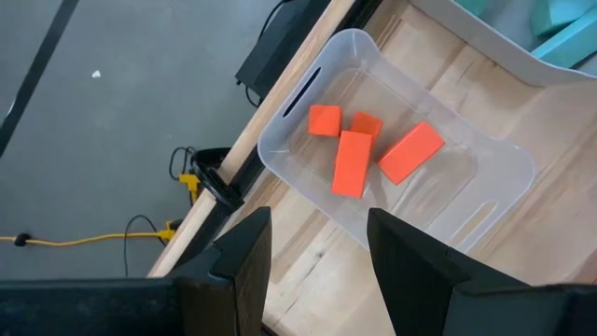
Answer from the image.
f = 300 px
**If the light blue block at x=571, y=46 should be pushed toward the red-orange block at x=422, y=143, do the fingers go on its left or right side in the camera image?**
right

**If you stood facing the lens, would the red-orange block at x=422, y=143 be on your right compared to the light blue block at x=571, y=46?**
yes

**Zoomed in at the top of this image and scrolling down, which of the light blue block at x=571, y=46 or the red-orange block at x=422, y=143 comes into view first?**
the light blue block

